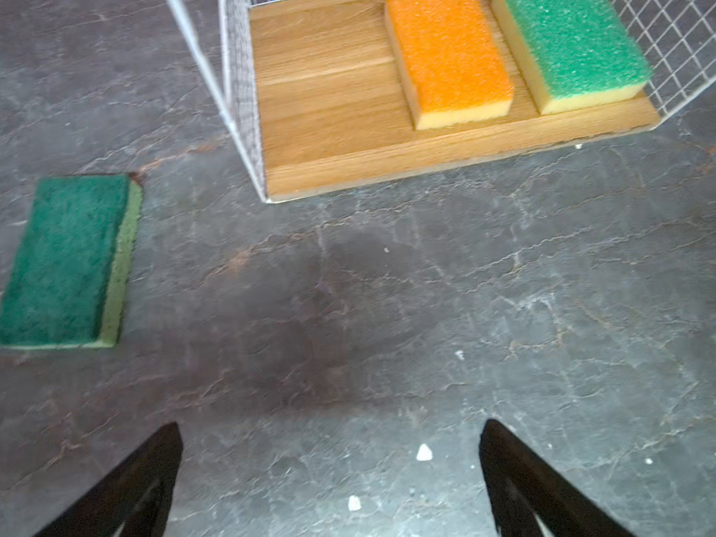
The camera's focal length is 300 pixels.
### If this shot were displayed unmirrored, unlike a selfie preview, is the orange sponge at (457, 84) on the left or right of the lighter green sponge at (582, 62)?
left

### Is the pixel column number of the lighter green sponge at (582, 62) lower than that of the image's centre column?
no

